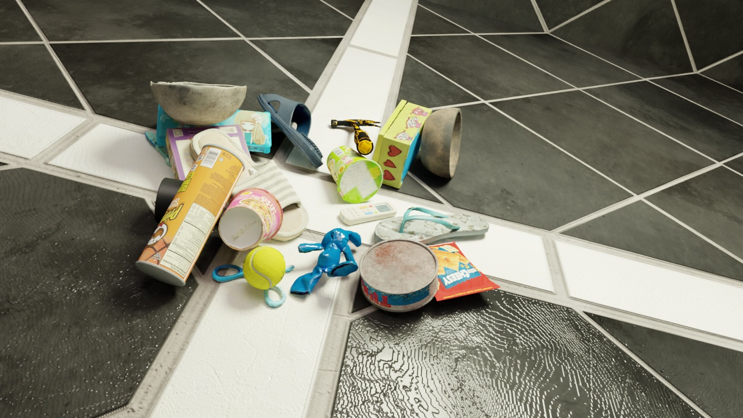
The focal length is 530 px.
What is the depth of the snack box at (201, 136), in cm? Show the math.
Opposite edges: (168, 155), (248, 150)
True size: about 15.3 cm
Size in the image = sqrt((248 - 168)^2 + (155 - 150)^2) = 80 px
Depth = focal length * true size / size in the image = 530 * 15.3 / 80 = 101.4 cm
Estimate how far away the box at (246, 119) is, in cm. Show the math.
Opposite edges: (156, 128), (271, 134)
True size: about 24.7 cm
Size in the image = sqrt((271 - 156)^2 + (134 - 128)^2) = 115 px
Depth = focal length * true size / size in the image = 530 * 24.7 / 115 = 113.8 cm
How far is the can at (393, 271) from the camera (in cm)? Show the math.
Opposite edges: (358, 270), (438, 270)
True size: about 13.2 cm
Size in the image = 438 - 358 = 80 px
Depth = focal length * true size / size in the image = 530 * 13.2 / 80 = 87.5 cm
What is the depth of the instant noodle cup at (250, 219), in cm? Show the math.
Opposite edges: (219, 220), (282, 220)
True size: about 10.3 cm
Size in the image = 282 - 219 = 63 px
Depth = focal length * true size / size in the image = 530 * 10.3 / 63 = 86.7 cm
